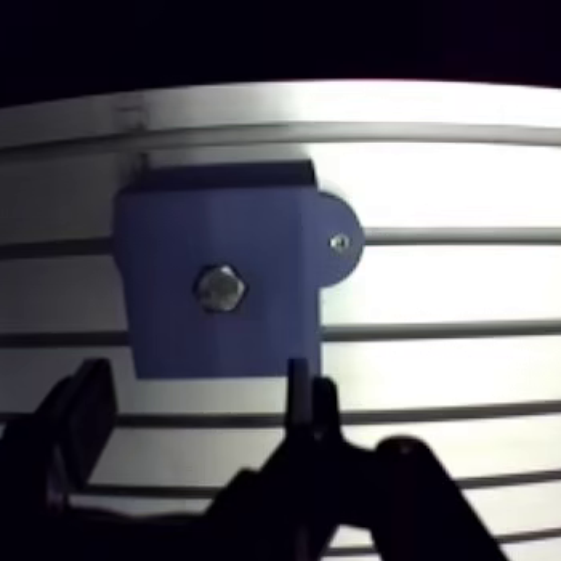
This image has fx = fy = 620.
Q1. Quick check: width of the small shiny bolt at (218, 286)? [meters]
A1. 0.018

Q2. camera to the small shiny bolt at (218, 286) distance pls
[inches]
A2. 8.7

